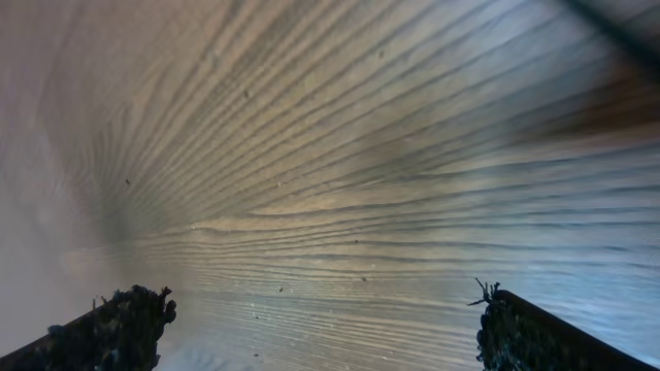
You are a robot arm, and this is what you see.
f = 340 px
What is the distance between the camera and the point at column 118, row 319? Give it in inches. I'd estimate 2.9 in.
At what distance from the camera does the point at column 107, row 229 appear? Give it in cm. The camera is 45.8 cm from the point at column 107, row 229.
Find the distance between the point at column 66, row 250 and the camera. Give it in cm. Looks like 66.7 cm.
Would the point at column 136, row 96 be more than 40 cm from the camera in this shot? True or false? False.
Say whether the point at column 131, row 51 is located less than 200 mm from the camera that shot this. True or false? False.
